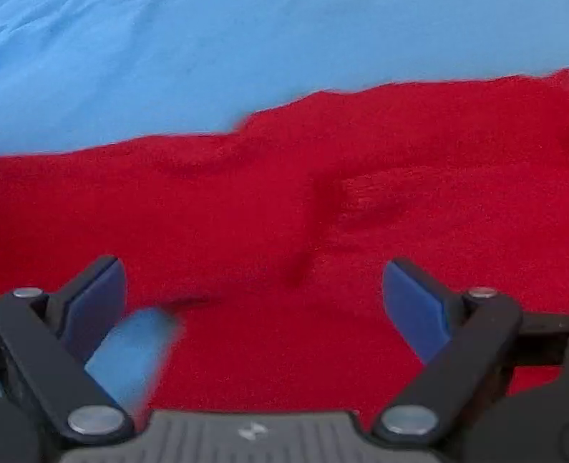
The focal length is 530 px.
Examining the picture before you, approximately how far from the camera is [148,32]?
1.407 ft

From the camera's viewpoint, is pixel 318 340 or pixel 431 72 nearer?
pixel 318 340

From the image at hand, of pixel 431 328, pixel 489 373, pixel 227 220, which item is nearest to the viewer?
pixel 489 373

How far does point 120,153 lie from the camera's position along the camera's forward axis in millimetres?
320

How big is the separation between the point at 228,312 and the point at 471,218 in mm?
126

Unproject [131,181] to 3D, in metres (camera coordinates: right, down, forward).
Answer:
(-0.089, -0.028, 0.302)

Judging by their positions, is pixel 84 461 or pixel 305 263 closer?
pixel 84 461

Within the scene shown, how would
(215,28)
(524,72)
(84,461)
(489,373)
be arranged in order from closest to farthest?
(84,461) < (489,373) < (524,72) < (215,28)

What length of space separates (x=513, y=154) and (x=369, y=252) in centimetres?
10.7

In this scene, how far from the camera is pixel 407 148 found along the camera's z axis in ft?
0.964

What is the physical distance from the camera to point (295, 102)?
33.8 centimetres

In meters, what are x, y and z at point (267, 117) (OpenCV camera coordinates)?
(-0.011, -0.071, 0.328)

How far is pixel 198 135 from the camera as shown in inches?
12.95

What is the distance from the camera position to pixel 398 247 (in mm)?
250

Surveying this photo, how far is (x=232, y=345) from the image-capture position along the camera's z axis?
230 mm

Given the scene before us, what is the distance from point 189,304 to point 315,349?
6.6cm

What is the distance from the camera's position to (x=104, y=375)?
0.233 metres

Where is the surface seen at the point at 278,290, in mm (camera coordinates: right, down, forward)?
(-3, 27, 247)

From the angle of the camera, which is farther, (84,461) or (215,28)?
(215,28)

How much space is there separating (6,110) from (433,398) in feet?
1.341

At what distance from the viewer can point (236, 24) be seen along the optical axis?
0.425 meters

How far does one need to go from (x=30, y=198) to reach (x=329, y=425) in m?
0.284

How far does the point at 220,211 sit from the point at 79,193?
0.088 meters
